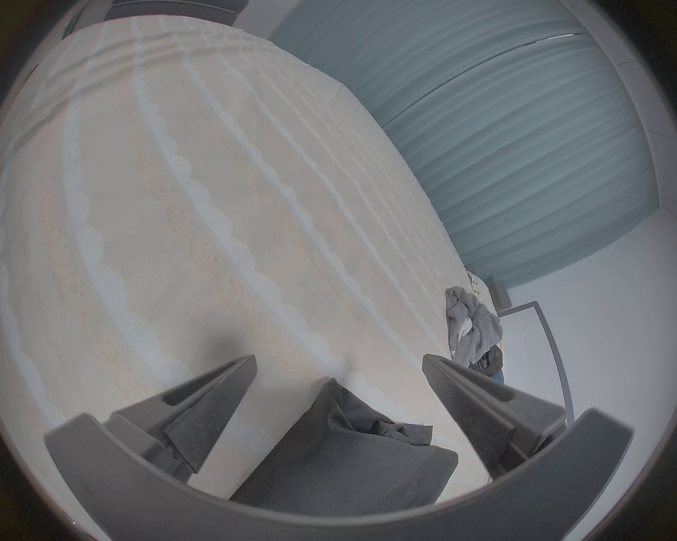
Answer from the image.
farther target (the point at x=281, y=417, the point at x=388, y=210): the point at x=388, y=210
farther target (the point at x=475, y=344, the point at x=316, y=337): the point at x=475, y=344
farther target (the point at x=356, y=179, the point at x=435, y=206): the point at x=435, y=206
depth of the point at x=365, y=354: 16.7 cm
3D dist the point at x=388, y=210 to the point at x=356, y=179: 9.6 cm
